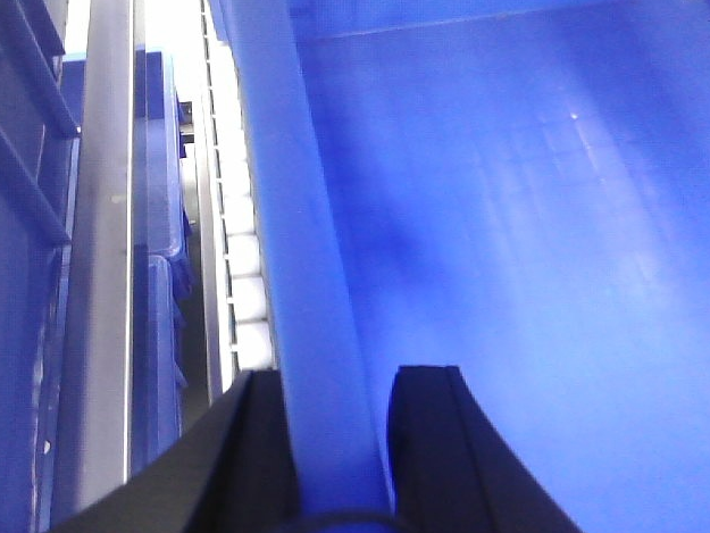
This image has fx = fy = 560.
Of the blue bin at (523, 223) and pixel (456, 466), the one sitting further away is the blue bin at (523, 223).
Judging by eye, pixel (451, 283) is 28.9 centimeters from the camera.
Of pixel (311, 443) and pixel (626, 313), the one in front from the camera's view is pixel (311, 443).
The camera is separated from pixel (678, 98) by 34.2 centimeters.
The camera sees pixel (101, 351) at a depth of 33.0 centimeters.
The range from the camera to pixel (98, 416) is 31.4 centimeters.
Straight-line distance, the blue bin at (523, 223) to pixel (451, 283): 5.4 centimeters.
Measured in 3D, the distance from pixel (456, 466) to pixel (101, 351) is 29.8 centimeters.
